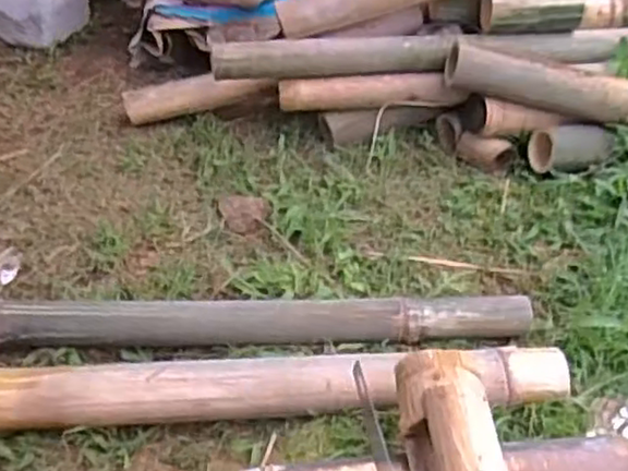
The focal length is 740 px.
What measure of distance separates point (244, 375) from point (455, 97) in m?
0.659

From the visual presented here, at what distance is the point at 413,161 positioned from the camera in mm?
1311

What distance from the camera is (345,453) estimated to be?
0.845 metres

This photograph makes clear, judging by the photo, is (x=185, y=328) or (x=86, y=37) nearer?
(x=185, y=328)

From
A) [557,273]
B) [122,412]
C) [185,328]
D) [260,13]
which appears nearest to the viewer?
[122,412]

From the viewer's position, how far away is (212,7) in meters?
1.452

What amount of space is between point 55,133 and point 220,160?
32.7 cm

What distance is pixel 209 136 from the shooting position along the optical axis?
4.418ft

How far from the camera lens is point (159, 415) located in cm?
87.1

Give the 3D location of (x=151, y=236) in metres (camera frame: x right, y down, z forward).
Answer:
(-0.254, 0.001, 1.164)

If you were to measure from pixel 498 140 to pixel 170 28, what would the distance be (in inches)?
25.98

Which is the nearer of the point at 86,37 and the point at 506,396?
the point at 506,396

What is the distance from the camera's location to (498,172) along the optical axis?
4.221ft

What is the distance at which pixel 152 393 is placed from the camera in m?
0.865

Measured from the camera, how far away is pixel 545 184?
48.88 inches

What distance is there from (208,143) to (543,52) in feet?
2.026

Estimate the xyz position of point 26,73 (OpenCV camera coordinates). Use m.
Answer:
(-0.580, -0.327, 1.525)

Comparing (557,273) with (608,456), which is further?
(557,273)

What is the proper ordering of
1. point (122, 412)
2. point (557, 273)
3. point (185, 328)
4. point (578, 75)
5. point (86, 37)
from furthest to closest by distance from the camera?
point (86, 37)
point (578, 75)
point (557, 273)
point (185, 328)
point (122, 412)

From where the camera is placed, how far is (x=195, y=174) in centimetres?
127.4

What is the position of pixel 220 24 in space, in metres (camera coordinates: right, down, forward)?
(-0.181, -0.410, 1.459)

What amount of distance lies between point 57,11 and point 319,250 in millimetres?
857

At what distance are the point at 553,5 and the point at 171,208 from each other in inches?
28.34
